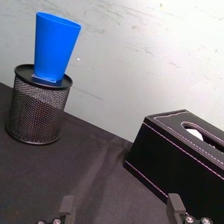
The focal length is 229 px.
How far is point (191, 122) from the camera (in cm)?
36.4
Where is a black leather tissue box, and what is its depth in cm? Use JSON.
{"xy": [209, 157], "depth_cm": 27.6}
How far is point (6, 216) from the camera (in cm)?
23.2
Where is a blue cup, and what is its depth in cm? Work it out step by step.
Position in the image: (54, 47)
Endpoints: (35, 45), (71, 56)
Span in pixels = √((71 − 35)² + (56 − 45)²) = 38 px
Actual span ≈ 5.1 cm
Distance from the camera = focal length × actual span / span in pixels = 229 × 5.1 / 38 = 30.7 cm
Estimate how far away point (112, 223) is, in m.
0.267
